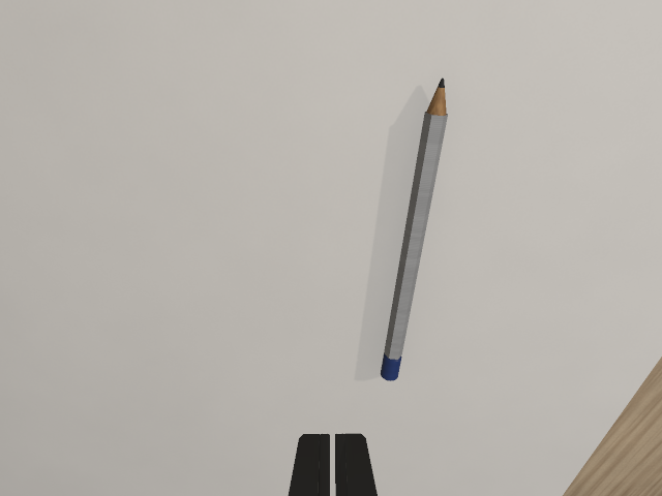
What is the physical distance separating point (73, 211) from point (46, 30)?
62 millimetres

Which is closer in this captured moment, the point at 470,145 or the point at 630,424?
the point at 470,145

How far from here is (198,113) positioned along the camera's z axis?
16.9 centimetres

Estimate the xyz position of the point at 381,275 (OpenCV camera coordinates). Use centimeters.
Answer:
(1.9, 1.1, 19.5)

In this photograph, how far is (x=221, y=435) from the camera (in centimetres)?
24.0

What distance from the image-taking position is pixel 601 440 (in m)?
0.229

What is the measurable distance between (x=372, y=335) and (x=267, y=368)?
1.92 inches

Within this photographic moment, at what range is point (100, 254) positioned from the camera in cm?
19.7

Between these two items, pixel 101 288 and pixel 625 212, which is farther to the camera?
pixel 101 288

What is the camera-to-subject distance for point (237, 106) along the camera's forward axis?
168mm

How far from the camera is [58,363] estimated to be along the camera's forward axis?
0.735 ft

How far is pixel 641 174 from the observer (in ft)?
0.562

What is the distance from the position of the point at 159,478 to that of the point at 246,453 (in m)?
0.051

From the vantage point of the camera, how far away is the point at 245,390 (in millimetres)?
226

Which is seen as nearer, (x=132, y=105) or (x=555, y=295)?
(x=132, y=105)

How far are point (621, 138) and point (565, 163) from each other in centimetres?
1.8

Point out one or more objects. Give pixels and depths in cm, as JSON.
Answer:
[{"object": "pencil", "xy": [415, 230], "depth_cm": 17.8}]

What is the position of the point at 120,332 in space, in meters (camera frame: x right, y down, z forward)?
(-0.089, 0.036, 0.214)
